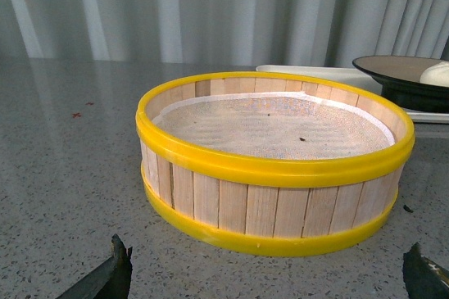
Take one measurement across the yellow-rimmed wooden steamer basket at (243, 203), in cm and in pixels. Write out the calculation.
Physical span ≈ 17.6 cm
Opposite edges: (143, 157), (400, 171)
Span in the image = sqrt((400 - 143)^2 + (171 - 157)^2) = 257 px
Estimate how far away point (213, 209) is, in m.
0.202
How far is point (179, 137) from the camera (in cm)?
29.2
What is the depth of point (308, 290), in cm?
18.8
